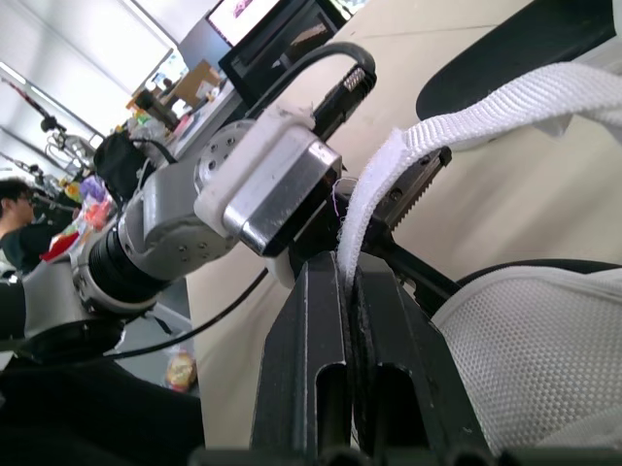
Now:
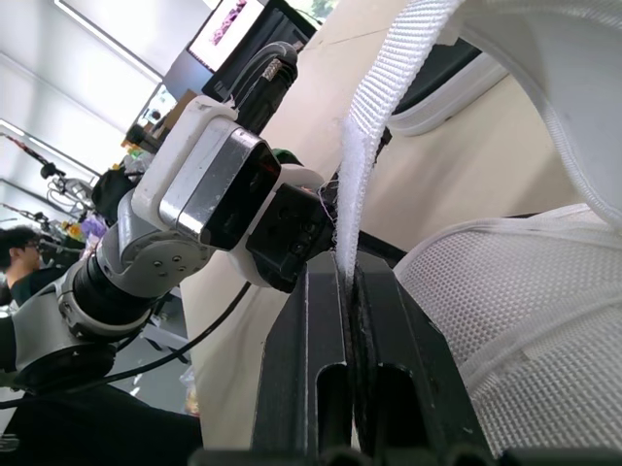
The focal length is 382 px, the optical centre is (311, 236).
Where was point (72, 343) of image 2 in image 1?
[83, 316]
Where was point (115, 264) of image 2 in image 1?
[137, 244]
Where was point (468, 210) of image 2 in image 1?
[510, 240]
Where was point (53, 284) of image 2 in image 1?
[68, 254]
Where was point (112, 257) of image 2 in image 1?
[135, 236]
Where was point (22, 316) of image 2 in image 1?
[34, 283]
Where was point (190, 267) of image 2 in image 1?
[212, 254]
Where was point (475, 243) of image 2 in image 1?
[535, 286]
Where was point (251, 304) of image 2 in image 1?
[264, 297]
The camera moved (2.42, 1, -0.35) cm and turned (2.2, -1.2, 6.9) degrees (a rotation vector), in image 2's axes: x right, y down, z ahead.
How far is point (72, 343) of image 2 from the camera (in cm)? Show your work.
In image 1: (83, 316)
Lens distortion: small
With the camera's turn undone = (83, 316) rotated by (-2.2, 1.2, -6.9) degrees = (104, 357)
Parallax in x = 104 − 72 = 32 px
Pixels from centre = 104 − 311 = -207 px
Depth = (focal length × move right − pixels from centre × move ahead) / parallax = (382 × 2.42 − (-207) × (-0.35)) / 32 = (924.44 − 72.45) / 32 = 851.99 / 32 = 26.6 cm
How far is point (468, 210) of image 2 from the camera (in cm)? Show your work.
In image 1: (510, 240)
Lens distortion: small
With the camera's turn undone = (510, 240) rotated by (-2.2, 1.2, -6.9) degrees = (520, 230)
Parallax in x = 520 − 468 = 52 px
Pixels from centre = 520 − 311 = 209 px
Depth = (focal length × move right − pixels from centre × move ahead) / parallax = (382 × 2.42 − 209 × (-0.35)) / 52 = (924.44 − (-73.15)) / 52 = 997.59 / 52 = 19.2 cm
